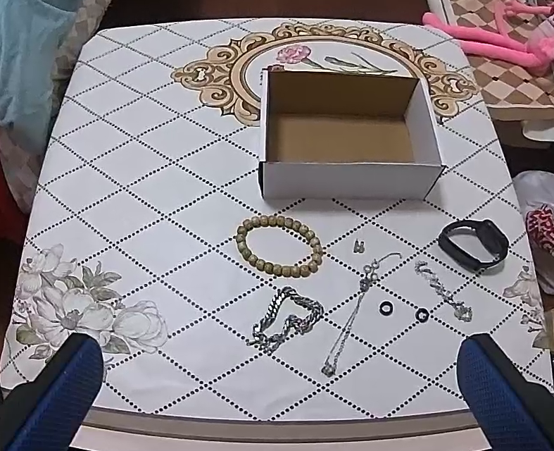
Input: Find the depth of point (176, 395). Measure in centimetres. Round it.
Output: 37 cm.
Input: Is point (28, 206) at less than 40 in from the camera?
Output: Yes.
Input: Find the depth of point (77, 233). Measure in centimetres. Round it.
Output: 43 cm.
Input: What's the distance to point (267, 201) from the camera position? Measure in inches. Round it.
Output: 18 in.
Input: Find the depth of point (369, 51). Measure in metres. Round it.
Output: 0.56 m.
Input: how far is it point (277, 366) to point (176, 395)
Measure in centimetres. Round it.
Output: 10 cm.
